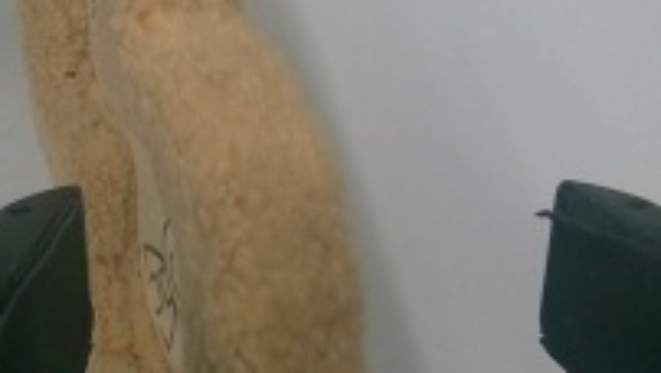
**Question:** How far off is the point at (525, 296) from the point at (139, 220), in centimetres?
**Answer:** about 14.4 cm

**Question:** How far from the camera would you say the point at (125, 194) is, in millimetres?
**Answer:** about 212 mm

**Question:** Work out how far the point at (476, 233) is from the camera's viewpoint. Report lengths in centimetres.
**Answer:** about 27.1 cm

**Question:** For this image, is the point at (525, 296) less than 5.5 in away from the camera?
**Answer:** no

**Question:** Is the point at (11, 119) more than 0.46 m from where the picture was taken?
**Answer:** no

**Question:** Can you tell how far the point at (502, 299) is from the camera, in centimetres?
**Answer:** about 26.6 cm

